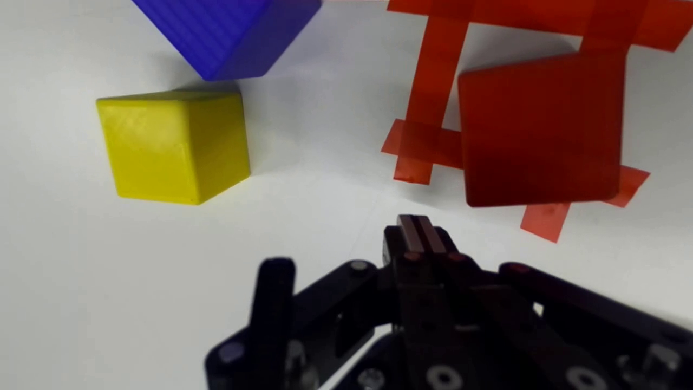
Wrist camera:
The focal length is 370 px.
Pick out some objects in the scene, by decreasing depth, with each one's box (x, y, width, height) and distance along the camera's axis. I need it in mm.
- yellow cube: [96, 91, 154, 114], 168 mm
- red tape: [394, 0, 80, 185], 167 mm
- red tape: [580, 0, 70, 51], 150 mm
- blue block: [133, 0, 189, 81], 146 mm
- red cube: [459, 50, 167, 157], 123 mm

